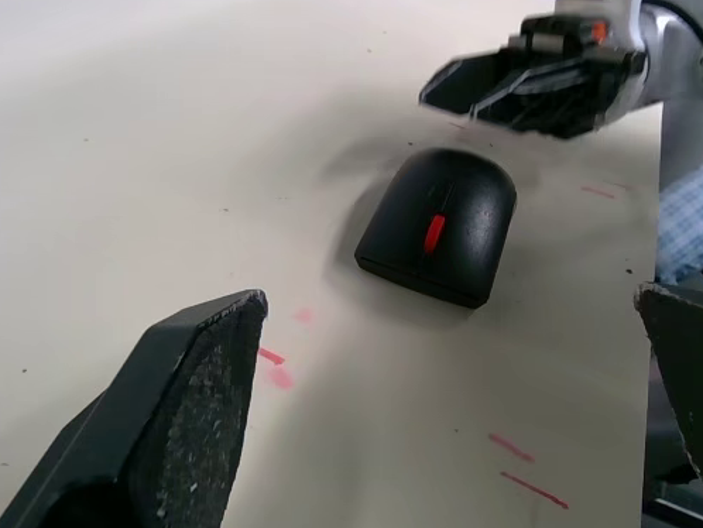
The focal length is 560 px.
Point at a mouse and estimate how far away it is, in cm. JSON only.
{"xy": [438, 228], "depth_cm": 23.4}
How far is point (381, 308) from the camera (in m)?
0.222
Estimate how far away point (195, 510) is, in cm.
6.9
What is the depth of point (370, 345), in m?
0.205
